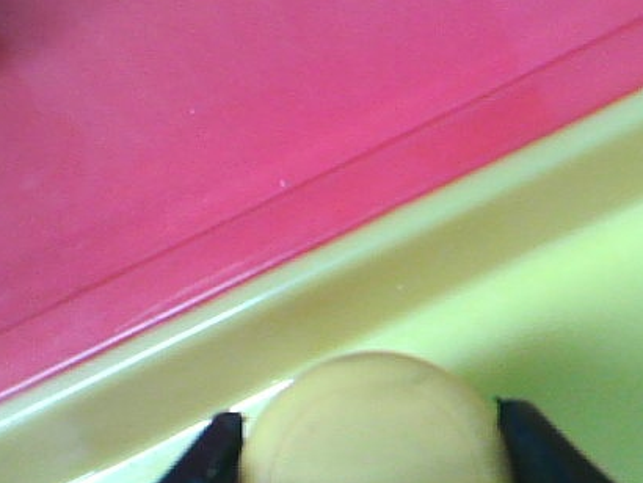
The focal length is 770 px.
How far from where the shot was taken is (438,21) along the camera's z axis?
20.6cm

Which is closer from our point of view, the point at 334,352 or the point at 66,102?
the point at 334,352

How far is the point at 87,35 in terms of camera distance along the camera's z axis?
0.219 metres

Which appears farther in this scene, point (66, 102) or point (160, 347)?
point (66, 102)

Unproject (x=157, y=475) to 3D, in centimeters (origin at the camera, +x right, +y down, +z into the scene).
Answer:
(-3.9, 5.6, 18.6)

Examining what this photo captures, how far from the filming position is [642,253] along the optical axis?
0.606ft

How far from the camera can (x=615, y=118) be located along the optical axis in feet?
0.543

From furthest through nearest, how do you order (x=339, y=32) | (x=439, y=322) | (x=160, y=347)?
(x=339, y=32) > (x=439, y=322) > (x=160, y=347)

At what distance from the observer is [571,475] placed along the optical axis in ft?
0.287

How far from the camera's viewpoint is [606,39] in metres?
0.179

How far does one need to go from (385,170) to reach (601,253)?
0.198 ft

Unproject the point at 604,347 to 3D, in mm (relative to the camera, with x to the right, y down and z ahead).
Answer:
(67, 25, 180)

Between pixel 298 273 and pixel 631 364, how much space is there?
0.082 metres

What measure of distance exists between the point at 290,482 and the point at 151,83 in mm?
141

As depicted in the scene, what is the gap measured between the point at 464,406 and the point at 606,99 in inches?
3.73

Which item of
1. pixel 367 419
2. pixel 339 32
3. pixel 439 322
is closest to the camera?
pixel 367 419

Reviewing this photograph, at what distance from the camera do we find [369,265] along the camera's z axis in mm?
166

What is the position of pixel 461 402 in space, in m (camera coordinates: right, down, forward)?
(0.019, 0.022, 0.103)

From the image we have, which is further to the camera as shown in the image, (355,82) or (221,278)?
(355,82)

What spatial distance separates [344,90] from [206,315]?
75mm

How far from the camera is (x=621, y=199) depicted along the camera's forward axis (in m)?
0.184

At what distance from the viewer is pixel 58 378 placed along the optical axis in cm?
16.6

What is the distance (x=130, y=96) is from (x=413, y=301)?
0.095 metres
